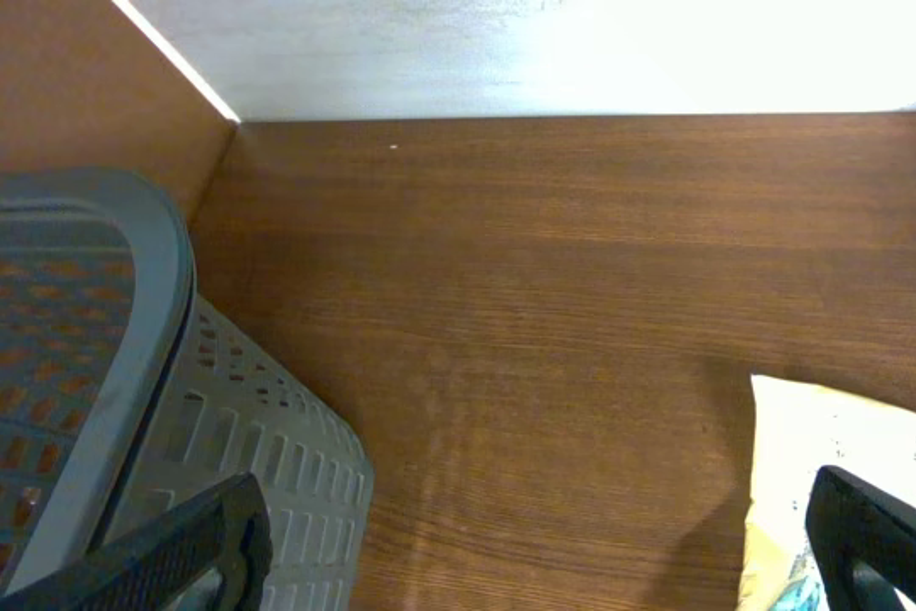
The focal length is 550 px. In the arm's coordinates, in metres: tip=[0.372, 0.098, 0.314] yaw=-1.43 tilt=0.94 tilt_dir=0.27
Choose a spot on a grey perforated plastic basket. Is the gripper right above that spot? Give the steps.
Grey perforated plastic basket: at (150, 406)
Where the gripper would land: (617, 567)
Error right in the picture: about -0.129 m
Error up in the picture: about 0.035 m
Picture right, in the arm's axes = (cos(yaw), sin(yaw)) = (cos(-1.43), sin(-1.43)) = (0.140, -0.990)
Picture up, in the arm's axes = (-sin(yaw), cos(yaw)) = (0.990, 0.140)
Move = error right * picture right + error up * picture up = -0.129 * (0.140, -0.990) + 0.035 * (0.990, 0.140) = (0.017, 0.133) m
New position = tip + move = (0.372, 0.098) + (0.017, 0.133) = (0.389, 0.231) m
Length of the move = sqrt(0.017^2 + 0.133^2) = 0.134 m
Lined up (within 0.02 m)? 0.134 >= 0.02, so no
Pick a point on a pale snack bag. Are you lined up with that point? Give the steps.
Pale snack bag: at (823, 426)
Where the gripper would land: (617, 567)
Error right in the picture: about 0.138 m
Error up in the picture: about 0.080 m
Picture right, in the arm's axes = (cos(yaw), sin(yaw)) = (cos(-1.43), sin(-1.43)) = (0.140, -0.990)
Picture up, in the arm's axes = (-sin(yaw), cos(yaw)) = (0.990, 0.140)
Move = error right * picture right + error up * picture up = 0.138 * (0.140, -0.990) + 0.080 * (0.990, 0.140) = (0.099, -0.125) m
New position = tip + move = (0.372, 0.098) + (0.099, -0.125) = (0.471, -0.027) m
Length of the move = sqrt(0.099^2 + (-0.125)^2) = 0.159 m
Lined up (within 0.02 m)? 0.159 >= 0.02, so no
